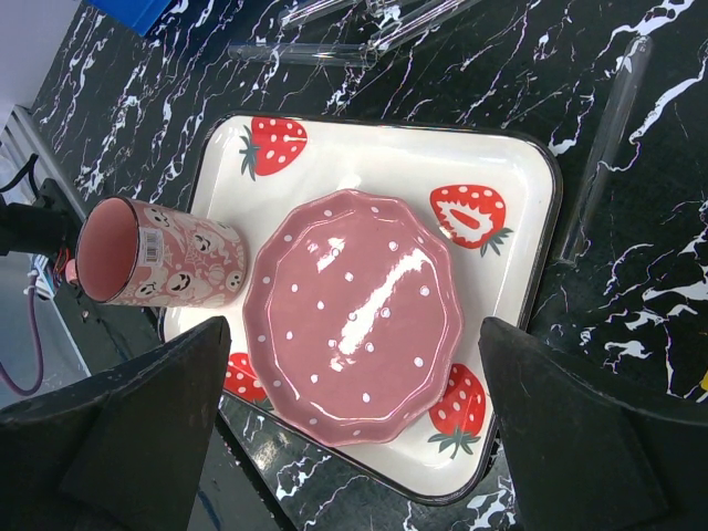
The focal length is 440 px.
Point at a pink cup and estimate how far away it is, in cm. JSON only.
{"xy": [144, 254], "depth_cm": 31.9}
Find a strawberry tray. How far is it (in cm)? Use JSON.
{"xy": [480, 187], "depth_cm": 31.3}
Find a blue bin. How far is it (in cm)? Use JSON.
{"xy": [138, 16], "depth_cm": 53.1}
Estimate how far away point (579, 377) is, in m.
0.089
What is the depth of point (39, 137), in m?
0.673
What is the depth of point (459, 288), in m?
0.314
